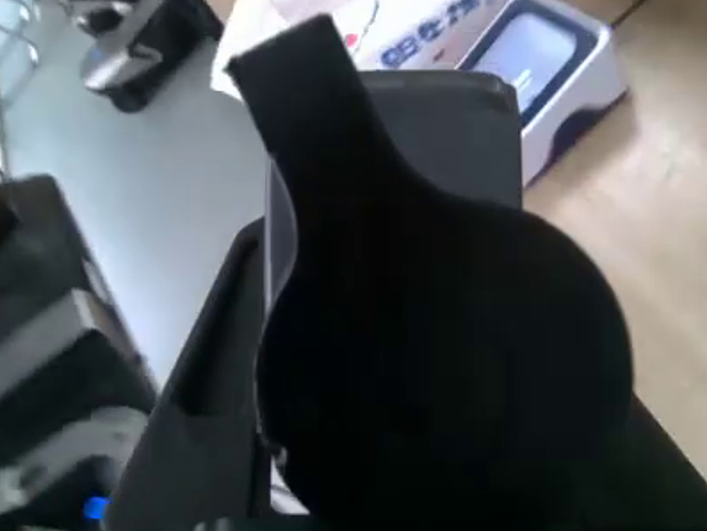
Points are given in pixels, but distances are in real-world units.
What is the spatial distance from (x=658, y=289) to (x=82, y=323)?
1.428ft

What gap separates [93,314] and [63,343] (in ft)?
0.112

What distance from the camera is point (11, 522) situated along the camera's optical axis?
41.2 centimetres

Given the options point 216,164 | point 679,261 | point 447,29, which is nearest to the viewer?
point 679,261

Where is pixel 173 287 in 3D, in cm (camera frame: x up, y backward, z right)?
(-6.8, -177.8, -55.9)

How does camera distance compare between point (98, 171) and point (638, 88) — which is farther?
point (98, 171)

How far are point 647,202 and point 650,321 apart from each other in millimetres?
84

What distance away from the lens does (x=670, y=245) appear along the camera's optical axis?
0.388m

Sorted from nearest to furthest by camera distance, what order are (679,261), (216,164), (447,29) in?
1. (679,261)
2. (447,29)
3. (216,164)

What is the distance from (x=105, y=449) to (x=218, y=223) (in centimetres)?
137.0

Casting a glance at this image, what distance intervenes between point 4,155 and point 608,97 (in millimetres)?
3052

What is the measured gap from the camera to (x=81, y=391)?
1.585 feet

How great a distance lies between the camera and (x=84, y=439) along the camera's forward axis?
460 mm

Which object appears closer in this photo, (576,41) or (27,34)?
(576,41)

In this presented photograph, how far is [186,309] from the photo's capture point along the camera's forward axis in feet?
5.621

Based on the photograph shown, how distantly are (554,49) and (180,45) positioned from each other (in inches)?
76.64

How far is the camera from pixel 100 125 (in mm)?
2356

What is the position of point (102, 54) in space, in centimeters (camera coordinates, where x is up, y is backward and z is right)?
(76.6, -204.3, -90.8)

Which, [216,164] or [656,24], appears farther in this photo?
[216,164]

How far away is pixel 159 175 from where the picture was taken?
2.018m

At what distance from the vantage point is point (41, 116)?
268.6cm

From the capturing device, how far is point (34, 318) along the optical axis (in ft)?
1.628

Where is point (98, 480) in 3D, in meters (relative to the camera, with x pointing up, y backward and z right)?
(-0.170, -0.444, -0.201)
